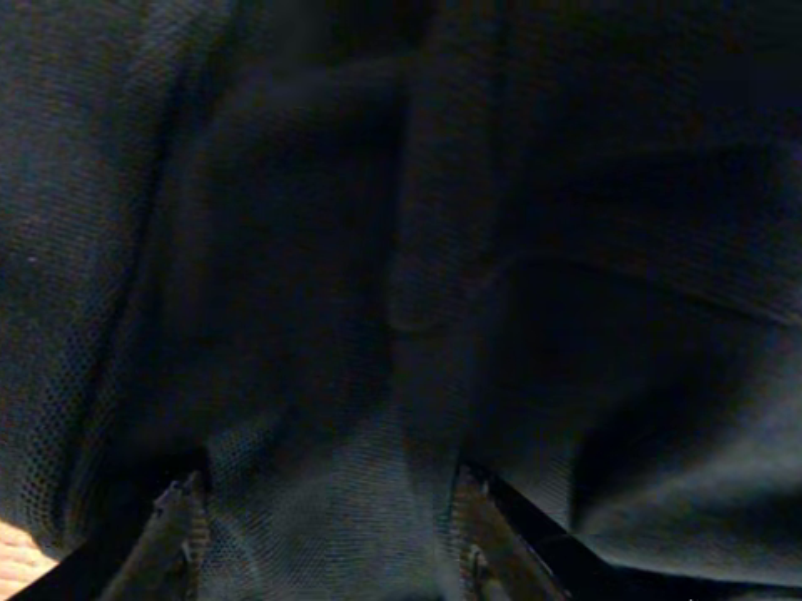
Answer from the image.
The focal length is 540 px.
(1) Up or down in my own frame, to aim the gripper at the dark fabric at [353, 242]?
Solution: up
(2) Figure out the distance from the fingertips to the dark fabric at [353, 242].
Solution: 0.044 metres
